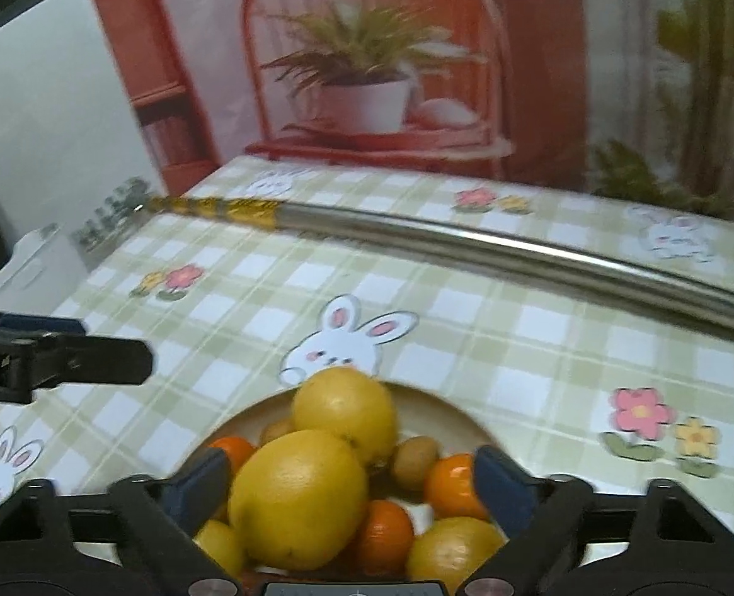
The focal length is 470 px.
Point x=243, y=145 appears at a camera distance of 819 millimeters.
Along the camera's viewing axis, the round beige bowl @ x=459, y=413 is 238 millimeters out.
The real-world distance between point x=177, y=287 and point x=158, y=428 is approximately 170 millimeters.
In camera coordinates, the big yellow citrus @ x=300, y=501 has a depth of 170 millimeters.
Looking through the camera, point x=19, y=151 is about 1112 millimeters away.
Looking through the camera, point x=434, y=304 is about 349 millimeters away.
